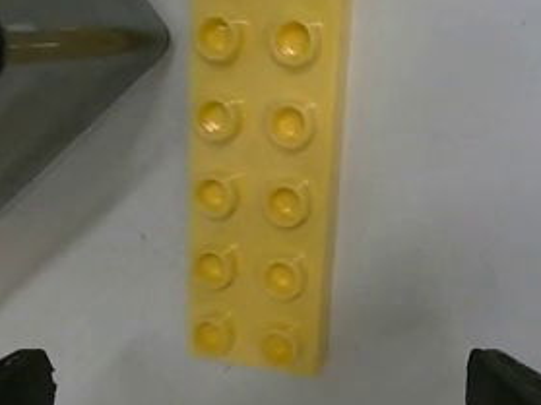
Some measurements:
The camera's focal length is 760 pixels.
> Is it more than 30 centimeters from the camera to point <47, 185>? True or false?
false
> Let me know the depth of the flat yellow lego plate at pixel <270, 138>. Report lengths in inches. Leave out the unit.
6.1
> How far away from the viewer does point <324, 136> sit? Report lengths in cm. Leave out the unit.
15.3
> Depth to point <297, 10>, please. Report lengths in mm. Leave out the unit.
151
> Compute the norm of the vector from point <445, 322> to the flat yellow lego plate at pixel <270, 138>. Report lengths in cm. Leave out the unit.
5.5
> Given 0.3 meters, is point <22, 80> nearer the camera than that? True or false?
true
